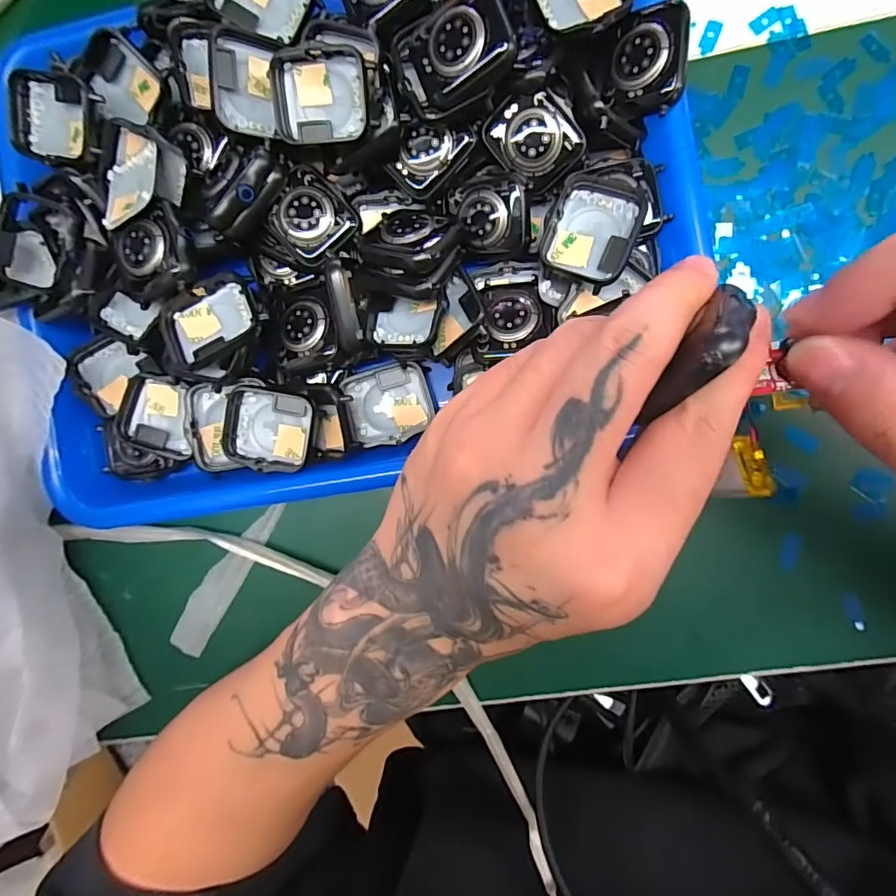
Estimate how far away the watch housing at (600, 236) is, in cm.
21.5
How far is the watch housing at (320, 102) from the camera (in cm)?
21.8
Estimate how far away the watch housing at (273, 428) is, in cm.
23.8
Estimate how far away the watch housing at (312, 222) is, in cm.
23.1
